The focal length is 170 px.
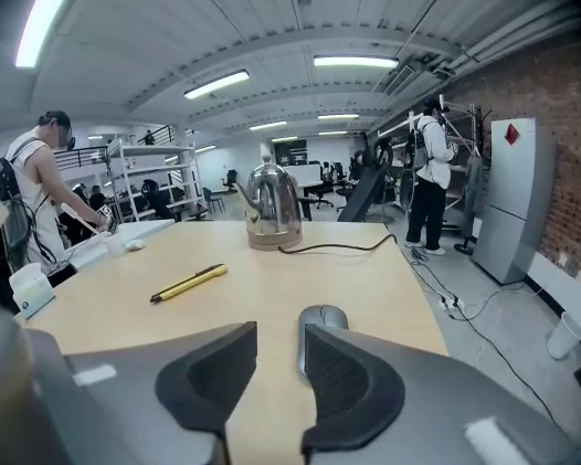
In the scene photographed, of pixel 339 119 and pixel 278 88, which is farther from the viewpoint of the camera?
pixel 339 119

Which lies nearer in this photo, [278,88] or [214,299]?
[214,299]

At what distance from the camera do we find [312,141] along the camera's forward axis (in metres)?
4.685

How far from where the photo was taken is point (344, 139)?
457.4cm

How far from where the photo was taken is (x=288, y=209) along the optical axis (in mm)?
404

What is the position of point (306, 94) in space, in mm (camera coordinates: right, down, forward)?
(389, -3098, 3173)

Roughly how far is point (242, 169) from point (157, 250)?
5010 mm

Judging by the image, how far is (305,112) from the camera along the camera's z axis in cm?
430.8

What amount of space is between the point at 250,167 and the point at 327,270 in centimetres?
524.9

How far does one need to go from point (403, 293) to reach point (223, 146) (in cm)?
577.1

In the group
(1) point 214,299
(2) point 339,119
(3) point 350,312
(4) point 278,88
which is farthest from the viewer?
(2) point 339,119

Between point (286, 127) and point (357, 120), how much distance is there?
2.119 metres

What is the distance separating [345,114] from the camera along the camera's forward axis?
4.128m

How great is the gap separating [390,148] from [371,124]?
505.8cm

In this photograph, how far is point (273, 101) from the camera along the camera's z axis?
3460mm

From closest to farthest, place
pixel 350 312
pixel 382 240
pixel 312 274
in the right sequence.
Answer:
pixel 350 312, pixel 312 274, pixel 382 240

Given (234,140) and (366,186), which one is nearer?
(366,186)

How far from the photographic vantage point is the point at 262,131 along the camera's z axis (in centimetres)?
460.4

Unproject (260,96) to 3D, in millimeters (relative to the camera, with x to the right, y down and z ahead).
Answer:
(-671, -3206, 3305)

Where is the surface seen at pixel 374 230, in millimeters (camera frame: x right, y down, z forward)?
(262, -9, 492)

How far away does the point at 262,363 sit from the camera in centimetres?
15.5

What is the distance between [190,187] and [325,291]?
4.669 meters

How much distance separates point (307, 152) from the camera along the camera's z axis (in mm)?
4801
